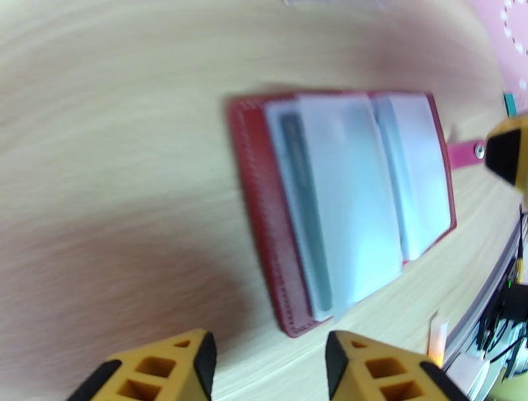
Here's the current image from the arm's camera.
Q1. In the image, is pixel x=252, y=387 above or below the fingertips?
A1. In the image, pixel x=252, y=387 is below the fingertips.

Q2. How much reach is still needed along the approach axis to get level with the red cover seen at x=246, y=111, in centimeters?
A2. Looks like 5.0 cm.

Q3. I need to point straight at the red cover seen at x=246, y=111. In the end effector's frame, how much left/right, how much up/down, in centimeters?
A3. You'd move 1.0 cm left and 6.9 cm up.

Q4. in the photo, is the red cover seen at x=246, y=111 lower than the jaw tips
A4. No.

